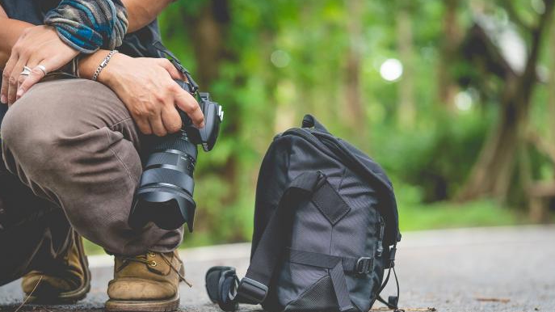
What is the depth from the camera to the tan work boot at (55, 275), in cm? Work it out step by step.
Edges: (23, 302), (83, 246)
Physical size parallel to the image plane ≈ 32.7 cm
Size in pixels = √((83 − 23)² + (302 − 246)²) = 82 px
Focal length ≈ 710 px
Depth = focal length × physical size / size in pixels = 710 × 32.7 / 82 = 283.1 cm
